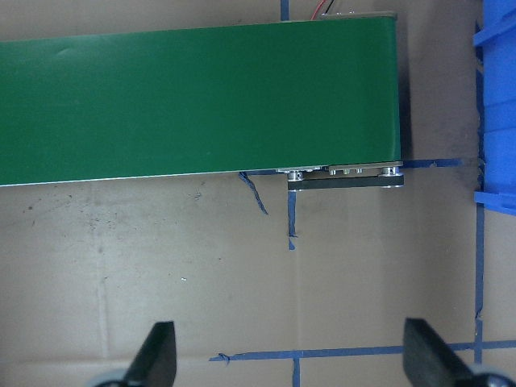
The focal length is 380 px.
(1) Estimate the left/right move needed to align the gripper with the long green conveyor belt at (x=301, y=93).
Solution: Right by 3.2 cm
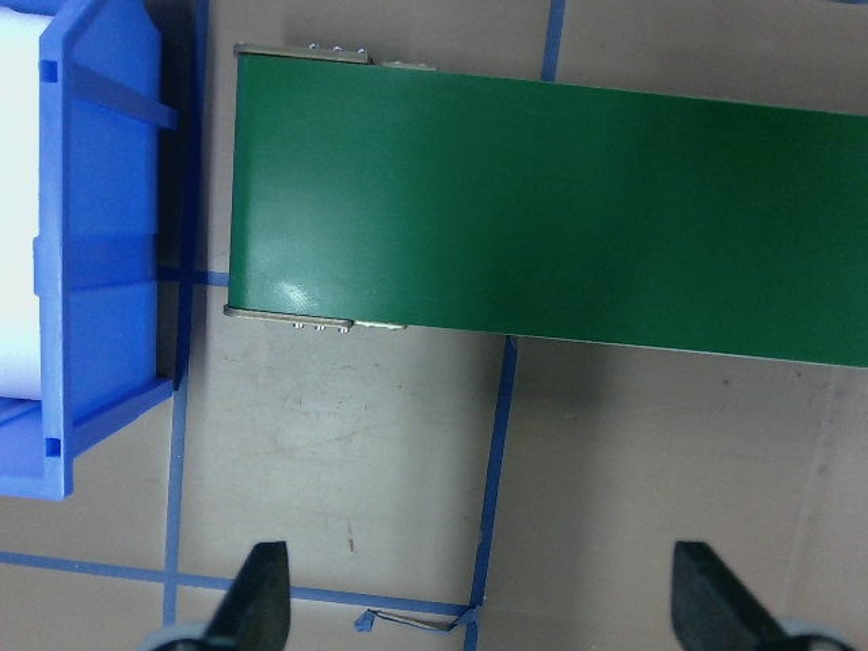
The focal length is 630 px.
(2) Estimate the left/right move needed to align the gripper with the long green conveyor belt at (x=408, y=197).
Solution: Left by 3.2 cm
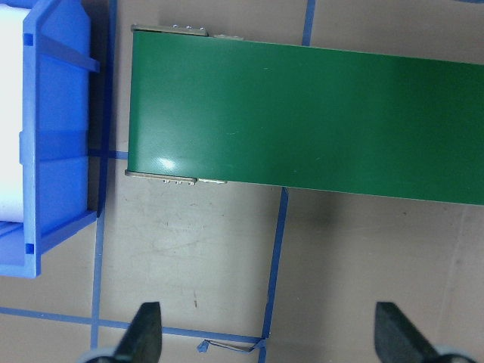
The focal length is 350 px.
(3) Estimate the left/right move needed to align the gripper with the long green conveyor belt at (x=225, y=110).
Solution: Left by 3.4 cm
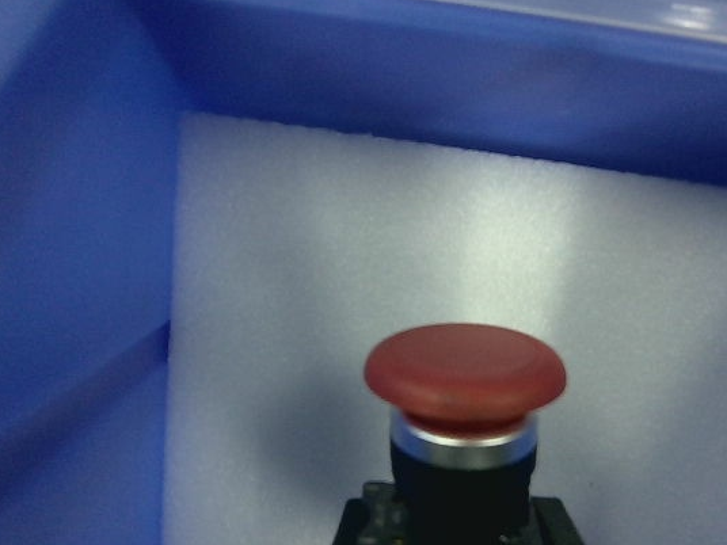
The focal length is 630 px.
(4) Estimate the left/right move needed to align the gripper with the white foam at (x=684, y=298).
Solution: Right by 6.0 cm
